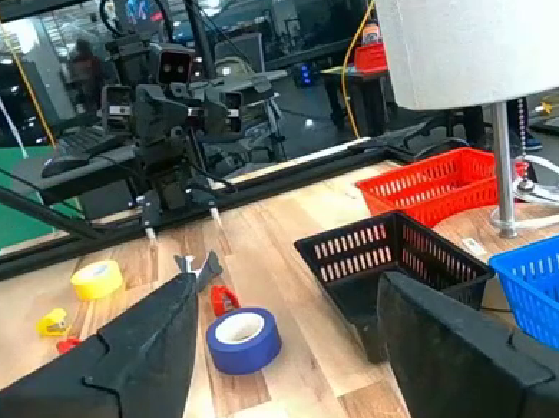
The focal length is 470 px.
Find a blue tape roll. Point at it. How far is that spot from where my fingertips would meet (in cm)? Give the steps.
Where the fingertips would meet: at (296, 291), depth ≈ 10.9 cm
Blue tape roll: at (244, 338), depth ≈ 38.9 cm
Forward = object depth - fingertip depth = 38.9 - 10.9 = 28.0 cm
Right of the fingertips ≈ -1.6 cm
Down from the fingertips ≈ 8.8 cm
Straight-line distance = √(forward² + right² + down²) = √(28.0² + (-1.6)² + 8.8²) = 29.4 cm
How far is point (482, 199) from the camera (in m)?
0.463
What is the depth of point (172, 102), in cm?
55.8
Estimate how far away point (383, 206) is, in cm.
49.3
